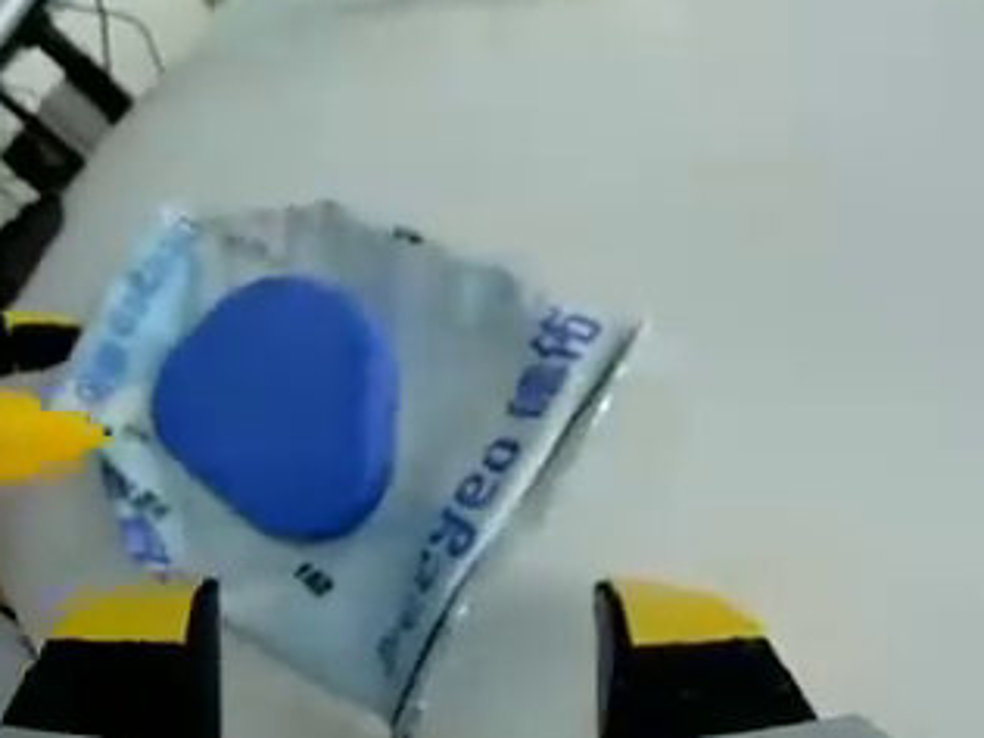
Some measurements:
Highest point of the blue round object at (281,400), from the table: 0.016 meters
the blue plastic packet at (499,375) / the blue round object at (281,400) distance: 0.068 meters
